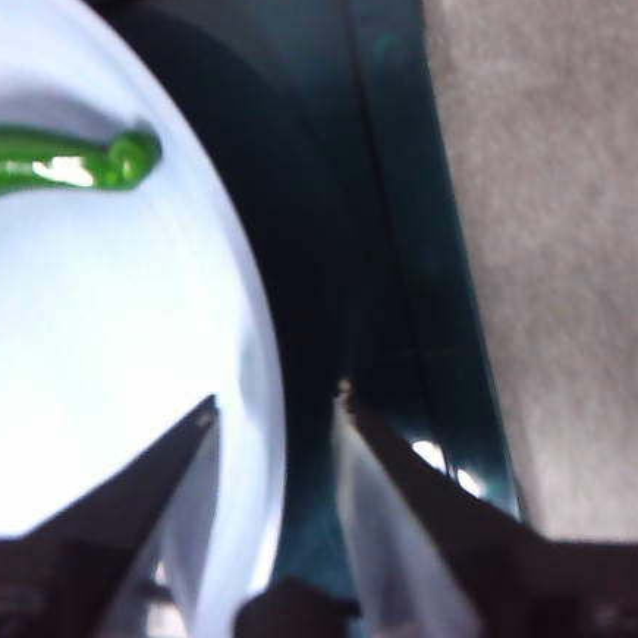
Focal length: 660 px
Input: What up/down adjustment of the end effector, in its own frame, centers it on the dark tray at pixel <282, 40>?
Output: Up 7.0 cm
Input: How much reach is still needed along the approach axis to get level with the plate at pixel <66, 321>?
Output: 4.3 cm
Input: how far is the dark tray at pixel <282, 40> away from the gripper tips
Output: 7.9 cm
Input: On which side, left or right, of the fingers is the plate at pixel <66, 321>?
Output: Left
